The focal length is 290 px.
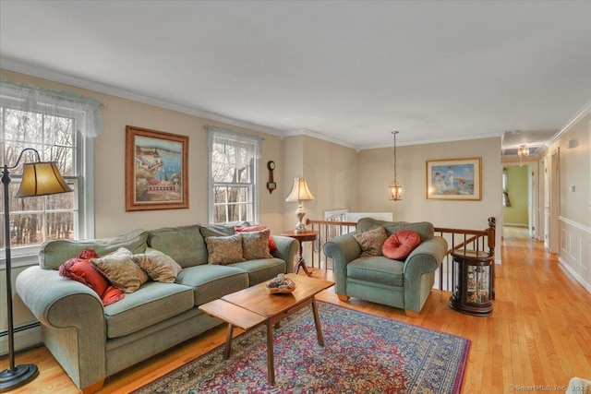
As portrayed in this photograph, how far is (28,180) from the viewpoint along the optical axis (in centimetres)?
201

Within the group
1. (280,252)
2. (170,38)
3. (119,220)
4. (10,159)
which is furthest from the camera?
(280,252)

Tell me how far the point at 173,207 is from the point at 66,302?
181cm

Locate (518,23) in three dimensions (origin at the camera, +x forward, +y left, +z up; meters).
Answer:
(1.82, -1.41, 1.10)

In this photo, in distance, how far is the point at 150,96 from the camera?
3174mm

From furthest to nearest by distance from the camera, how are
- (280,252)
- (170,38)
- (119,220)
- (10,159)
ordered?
(280,252)
(119,220)
(10,159)
(170,38)

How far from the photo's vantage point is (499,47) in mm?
2104

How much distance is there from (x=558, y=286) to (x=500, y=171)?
6.65ft

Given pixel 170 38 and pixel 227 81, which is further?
pixel 227 81

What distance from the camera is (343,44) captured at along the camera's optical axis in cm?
207

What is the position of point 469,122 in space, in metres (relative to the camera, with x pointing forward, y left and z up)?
(4.32, -2.61, 1.12)

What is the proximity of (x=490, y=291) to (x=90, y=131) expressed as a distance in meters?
4.43

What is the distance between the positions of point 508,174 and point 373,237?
9879mm

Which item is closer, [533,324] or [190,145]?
[533,324]

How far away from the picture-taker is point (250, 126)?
4383 millimetres

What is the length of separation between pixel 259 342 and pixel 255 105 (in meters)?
2.57

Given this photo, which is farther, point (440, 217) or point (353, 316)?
point (440, 217)

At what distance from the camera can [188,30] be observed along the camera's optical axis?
74.7 inches

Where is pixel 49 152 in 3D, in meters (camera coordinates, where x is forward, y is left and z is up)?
(2.60, 2.22, 0.40)

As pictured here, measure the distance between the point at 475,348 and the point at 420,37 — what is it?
2427 mm

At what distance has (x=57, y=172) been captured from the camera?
2123mm

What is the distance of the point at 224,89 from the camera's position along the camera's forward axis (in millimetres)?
2979

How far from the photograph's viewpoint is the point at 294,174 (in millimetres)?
4883
